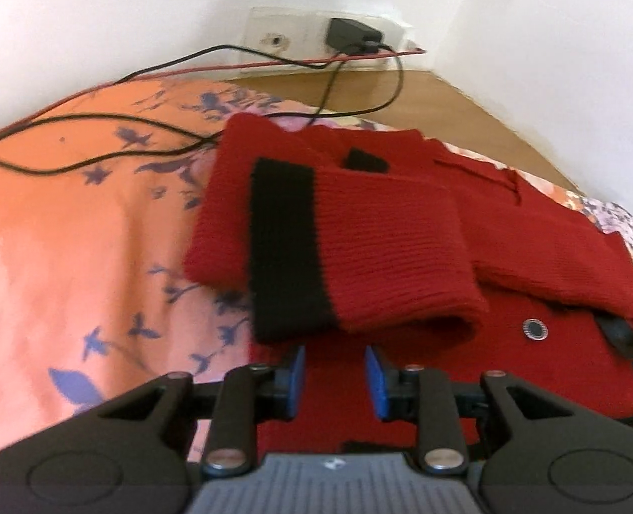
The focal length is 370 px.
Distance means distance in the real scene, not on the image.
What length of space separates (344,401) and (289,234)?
0.095m

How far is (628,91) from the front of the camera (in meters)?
0.392

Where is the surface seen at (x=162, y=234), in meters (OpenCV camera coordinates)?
(-0.105, -0.015, 0.241)

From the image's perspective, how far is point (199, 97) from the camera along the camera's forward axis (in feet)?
1.126

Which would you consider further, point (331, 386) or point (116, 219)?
point (116, 219)

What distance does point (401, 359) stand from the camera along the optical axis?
0.215 m

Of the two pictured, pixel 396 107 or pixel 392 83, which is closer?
pixel 396 107

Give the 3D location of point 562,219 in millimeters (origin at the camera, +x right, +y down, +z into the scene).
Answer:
(300, -48, 388)

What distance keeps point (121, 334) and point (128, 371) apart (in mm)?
22

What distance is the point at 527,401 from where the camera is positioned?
7.7cm

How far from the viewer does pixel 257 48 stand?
40.8cm

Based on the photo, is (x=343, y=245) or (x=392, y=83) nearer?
(x=343, y=245)

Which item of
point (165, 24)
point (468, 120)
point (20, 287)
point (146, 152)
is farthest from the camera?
point (468, 120)

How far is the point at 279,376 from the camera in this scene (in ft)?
0.337

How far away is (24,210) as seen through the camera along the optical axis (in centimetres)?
21.4

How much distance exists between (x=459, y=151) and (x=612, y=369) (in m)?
0.307

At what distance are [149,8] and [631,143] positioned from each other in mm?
692

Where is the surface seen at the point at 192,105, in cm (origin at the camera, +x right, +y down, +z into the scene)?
(-12.3, -14.9, 33.4)

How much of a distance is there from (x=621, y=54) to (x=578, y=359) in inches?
19.55

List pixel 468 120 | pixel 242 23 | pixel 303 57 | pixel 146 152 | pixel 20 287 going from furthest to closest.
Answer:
pixel 468 120 > pixel 303 57 > pixel 242 23 > pixel 146 152 > pixel 20 287

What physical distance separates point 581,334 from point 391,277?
22.2 cm

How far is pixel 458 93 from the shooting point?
63.2 centimetres

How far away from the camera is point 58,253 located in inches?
8.10
